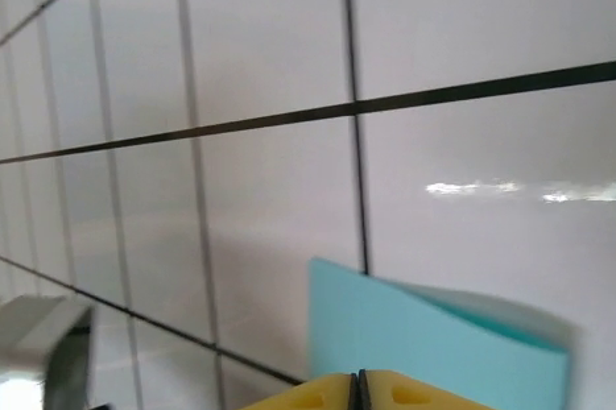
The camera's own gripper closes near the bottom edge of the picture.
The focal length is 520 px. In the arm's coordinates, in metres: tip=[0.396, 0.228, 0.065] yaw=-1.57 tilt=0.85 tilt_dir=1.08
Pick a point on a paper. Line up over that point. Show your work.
Paper: pixel (434, 352)
Going straight down, the gripper lands at: (512, 323)
Error right in the picture: about -0.024 m
Error up in the picture: about -0.013 m
Picture right, in the arm's axes = (cos(yaw), sin(yaw)) = (cos(-1.57), sin(-1.57)) = (0.001, -1.000)
Picture up, in the arm's axes = (-sin(yaw), cos(yaw)) = (1.000, 0.001)
Move = error right * picture right + error up * picture up = -0.024 * (0.001, -1.000) + (-0.013) * (1.000, 0.001) = (-0.013, 0.024) m
Goal = tip + move = (0.396, 0.228) + (-0.013, 0.024) = (0.383, 0.252) m
Length of the move = sqrt((-0.013)^2 + 0.024^2) = 0.027 m
Lined up already (within 0.02 m)? 0.027 >= 0.02, so no
